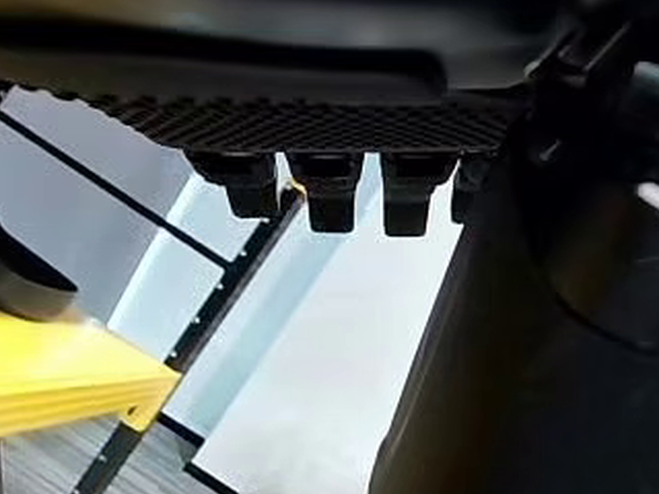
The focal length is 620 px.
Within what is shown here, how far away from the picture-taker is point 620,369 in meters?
0.061

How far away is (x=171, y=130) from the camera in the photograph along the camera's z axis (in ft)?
0.272

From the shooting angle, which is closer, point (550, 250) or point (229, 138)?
point (550, 250)

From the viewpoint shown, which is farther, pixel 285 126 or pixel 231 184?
pixel 231 184

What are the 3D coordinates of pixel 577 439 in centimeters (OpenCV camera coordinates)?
(2.7, 2.1, 6.4)

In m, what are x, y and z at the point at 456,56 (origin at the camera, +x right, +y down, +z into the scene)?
(0.012, -0.018, 0.059)

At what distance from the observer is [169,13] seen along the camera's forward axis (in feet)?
0.193

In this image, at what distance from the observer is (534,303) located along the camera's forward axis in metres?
0.063

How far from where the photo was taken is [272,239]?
0.869 metres

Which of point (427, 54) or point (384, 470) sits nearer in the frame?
point (427, 54)

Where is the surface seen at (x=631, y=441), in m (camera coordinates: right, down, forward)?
(0.032, 0.021, 0.063)

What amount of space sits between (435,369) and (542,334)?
18 millimetres

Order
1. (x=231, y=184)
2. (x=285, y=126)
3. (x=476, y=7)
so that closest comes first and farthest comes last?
(x=476, y=7), (x=285, y=126), (x=231, y=184)

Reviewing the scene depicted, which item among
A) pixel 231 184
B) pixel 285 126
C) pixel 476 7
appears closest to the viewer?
pixel 476 7

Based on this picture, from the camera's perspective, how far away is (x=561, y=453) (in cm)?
6.5

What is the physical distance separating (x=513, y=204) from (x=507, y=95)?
0.012 metres

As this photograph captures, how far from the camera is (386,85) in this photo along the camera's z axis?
0.062 metres

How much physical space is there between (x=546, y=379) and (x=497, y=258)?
0.014 meters

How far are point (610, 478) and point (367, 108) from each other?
0.049m

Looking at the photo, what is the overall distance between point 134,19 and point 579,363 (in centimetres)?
5.4

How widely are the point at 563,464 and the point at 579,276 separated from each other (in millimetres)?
22

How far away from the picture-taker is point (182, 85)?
0.217ft

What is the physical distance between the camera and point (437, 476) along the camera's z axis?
7.5 centimetres
